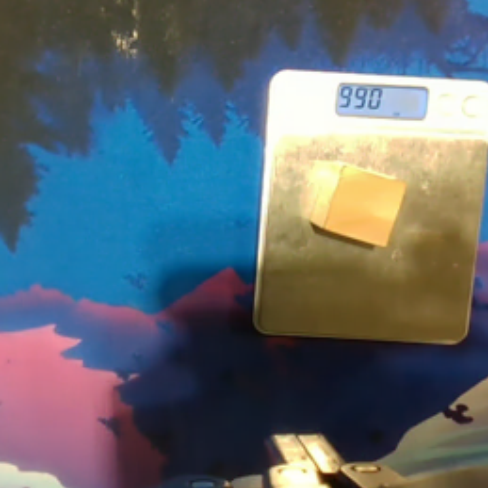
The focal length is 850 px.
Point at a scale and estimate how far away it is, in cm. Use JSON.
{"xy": [375, 138], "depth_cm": 40.3}
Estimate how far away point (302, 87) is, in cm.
40.1
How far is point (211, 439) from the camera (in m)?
0.435
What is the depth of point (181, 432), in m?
0.434
